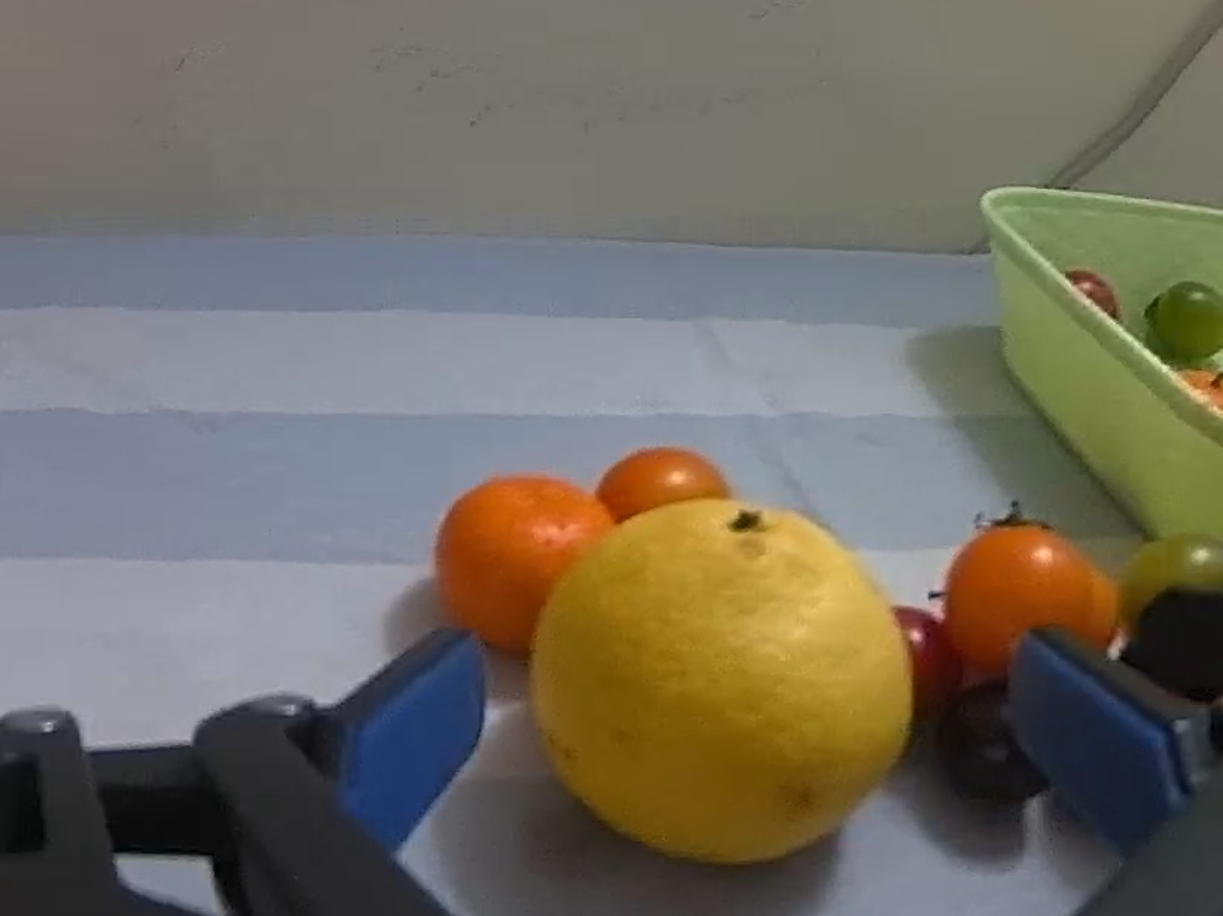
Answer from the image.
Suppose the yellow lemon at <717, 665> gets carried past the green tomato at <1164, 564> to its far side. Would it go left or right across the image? right
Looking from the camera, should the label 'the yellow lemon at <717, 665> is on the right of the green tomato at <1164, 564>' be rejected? yes
